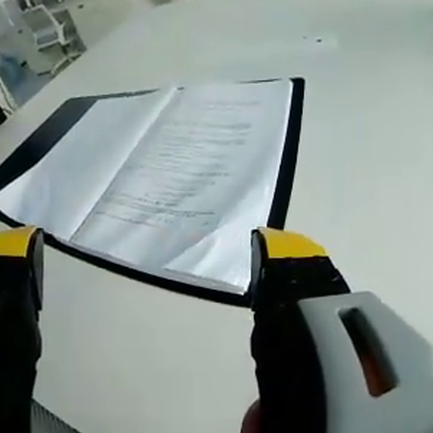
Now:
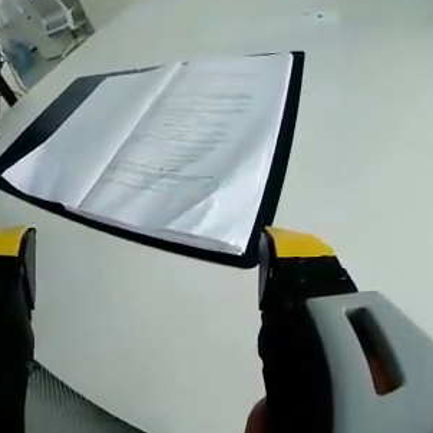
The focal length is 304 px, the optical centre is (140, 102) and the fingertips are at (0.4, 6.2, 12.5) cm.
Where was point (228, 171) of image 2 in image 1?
[229, 207]
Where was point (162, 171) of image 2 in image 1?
[159, 205]
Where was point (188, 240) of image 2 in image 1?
[188, 279]
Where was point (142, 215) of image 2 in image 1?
[139, 252]
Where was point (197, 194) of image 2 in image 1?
[197, 231]
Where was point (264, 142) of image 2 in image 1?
[265, 176]
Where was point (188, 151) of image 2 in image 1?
[186, 184]
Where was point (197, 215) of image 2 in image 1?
[197, 254]
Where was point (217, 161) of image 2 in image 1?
[217, 195]
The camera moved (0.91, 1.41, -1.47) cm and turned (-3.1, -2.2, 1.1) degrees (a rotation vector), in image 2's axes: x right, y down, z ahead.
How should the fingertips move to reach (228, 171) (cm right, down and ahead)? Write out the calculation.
Match in image 1: (229, 207)
Lens distortion: too large to triangulate
Estimated depth ~ 26.4 cm
Right of the camera ~ 8.1 cm
Down from the camera ~ 6.3 cm
From the fingertips = (right, down, depth) - fingertips = (8.1, 6.3, 26.4) - (0.4, 6.2, 12.5) = (7.7, 0.1, 13.9) cm
If I closed now, would that point be between the fingertips? no
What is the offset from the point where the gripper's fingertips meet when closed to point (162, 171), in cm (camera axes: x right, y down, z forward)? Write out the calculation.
Match in image 1: (159, 205)
Lens distortion: too large to triangulate
Estimated depth ~ 30.9 cm
Right of the camera = (x - centre x) * depth / focal length = (162 - 140) * 30.9 / 304 = 2.2 cm
Down from the camera = (y - centre y) * depth / focal length = (171 - 102) * 30.9 / 304 = 7.0 cm
From the fingertips = (right, down, depth) - fingertips = (2.2, 7.0, 30.9) - (0.4, 6.2, 12.5) = (1.8, 0.8, 18.4) cm
If I closed now, would that point be between the fingertips? no
